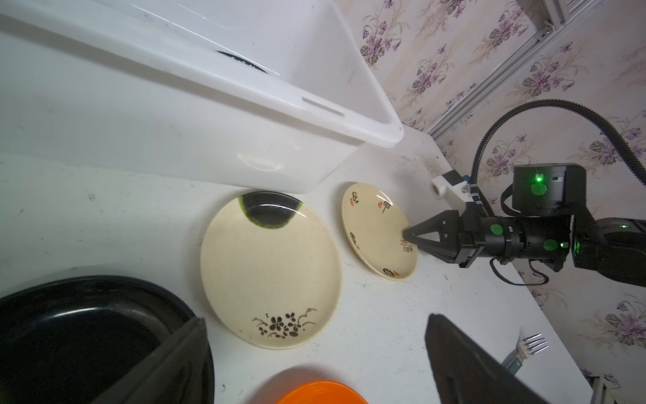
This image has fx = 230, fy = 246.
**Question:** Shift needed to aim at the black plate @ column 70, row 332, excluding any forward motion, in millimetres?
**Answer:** left: 152 mm, down: 44 mm

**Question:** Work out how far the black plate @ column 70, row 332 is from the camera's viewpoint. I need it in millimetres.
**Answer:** 140 mm

